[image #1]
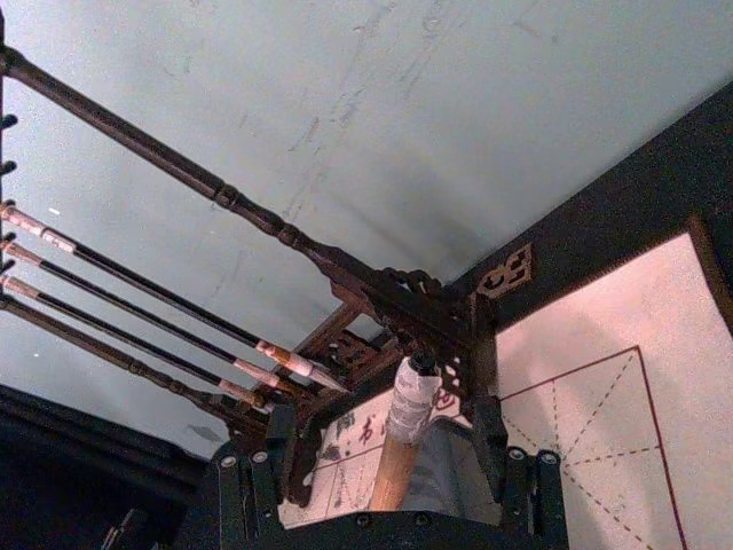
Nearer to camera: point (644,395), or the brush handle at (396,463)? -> The brush handle at (396,463) is in front.
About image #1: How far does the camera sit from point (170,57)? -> 31.4 cm.
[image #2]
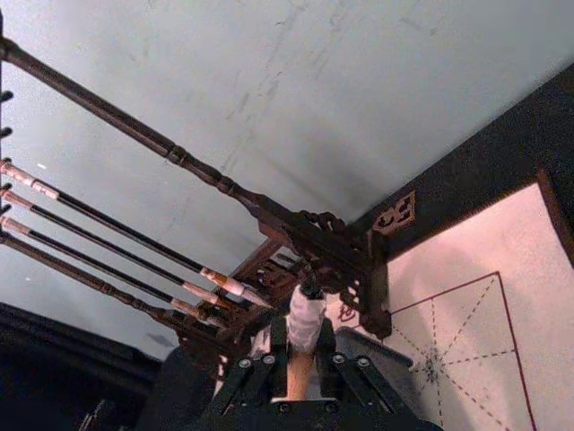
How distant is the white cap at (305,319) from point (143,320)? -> It comes to 76.7 cm.
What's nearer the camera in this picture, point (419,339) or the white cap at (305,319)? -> The white cap at (305,319), by the look of it.
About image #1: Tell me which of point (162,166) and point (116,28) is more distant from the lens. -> That's point (116,28).
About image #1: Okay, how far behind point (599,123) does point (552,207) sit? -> 5.2 cm more distance.
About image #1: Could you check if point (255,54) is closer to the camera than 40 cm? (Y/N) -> Y
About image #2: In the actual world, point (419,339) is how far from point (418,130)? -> Just about 18.3 cm.
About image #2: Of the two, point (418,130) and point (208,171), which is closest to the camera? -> Point (208,171).
